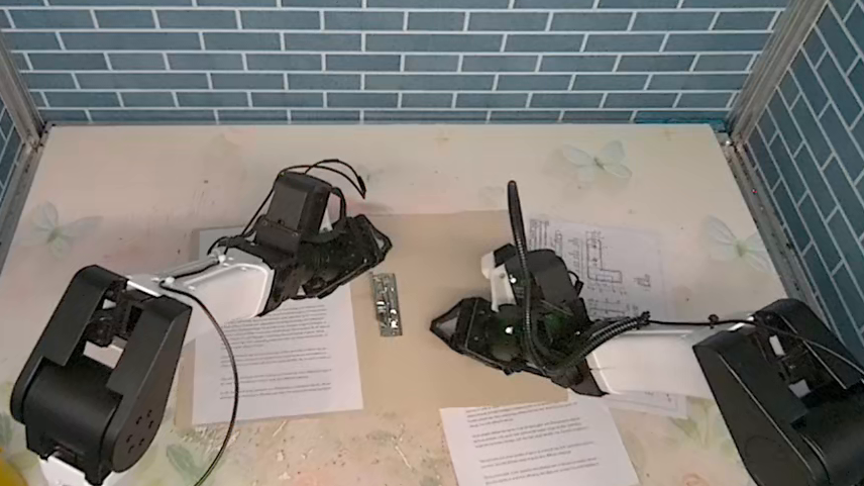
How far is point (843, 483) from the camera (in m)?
0.50
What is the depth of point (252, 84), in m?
1.22
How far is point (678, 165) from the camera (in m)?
1.22
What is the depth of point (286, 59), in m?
1.17
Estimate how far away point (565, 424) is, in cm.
91.6
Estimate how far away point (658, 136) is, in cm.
124.4
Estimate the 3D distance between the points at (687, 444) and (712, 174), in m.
0.48
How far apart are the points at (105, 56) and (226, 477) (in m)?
0.68
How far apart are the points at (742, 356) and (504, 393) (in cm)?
43.3
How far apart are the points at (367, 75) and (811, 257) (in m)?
0.72
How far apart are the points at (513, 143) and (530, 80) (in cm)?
10.7
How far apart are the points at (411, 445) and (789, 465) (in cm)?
47.9
